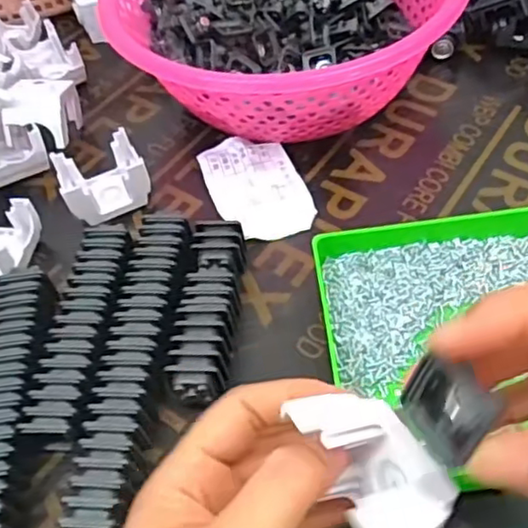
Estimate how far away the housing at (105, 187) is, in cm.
44.6
